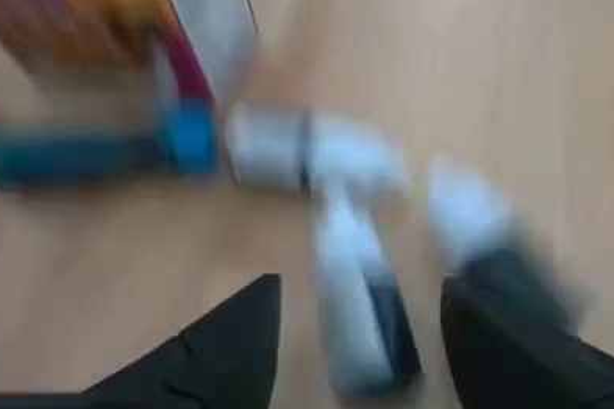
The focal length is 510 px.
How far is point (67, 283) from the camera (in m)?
0.14
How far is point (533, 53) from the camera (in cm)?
16.5
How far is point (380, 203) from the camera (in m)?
0.14
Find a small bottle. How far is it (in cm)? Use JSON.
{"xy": [375, 367], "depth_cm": 10.0}
